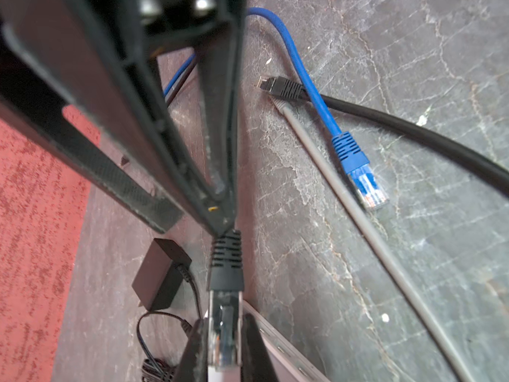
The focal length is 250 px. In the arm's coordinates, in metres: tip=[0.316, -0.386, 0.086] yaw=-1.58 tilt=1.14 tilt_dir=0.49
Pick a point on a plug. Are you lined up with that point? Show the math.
Plug: pixel (223, 275)
Going straight down, the gripper lands at: (315, 326)
Error right in the picture ≈ 0.011 m (measured in the arm's xy plane; from this camera angle, the point appears left of the landing spot)
Error up in the picture ≈ 0.018 m
Picture right, in the arm's axes = (cos(yaw), sin(yaw)) = (cos(-1.58), sin(-1.58)) = (-0.009, -1.000)
Picture up, in the arm's axes = (-sin(yaw), cos(yaw)) = (1.000, -0.009)
Move = error right * picture right + error up * picture up = 0.011 * (-0.009, -1.000) + 0.018 * (1.000, -0.009) = (0.018, -0.011) m
Goal = tip + move = (0.316, -0.386) + (0.018, -0.011) = (0.334, -0.397) m
Length of the move = sqrt(0.018^2 + (-0.011)^2) = 0.021 m
Lined up (within 0.02 m)? 0.021 >= 0.02, so no
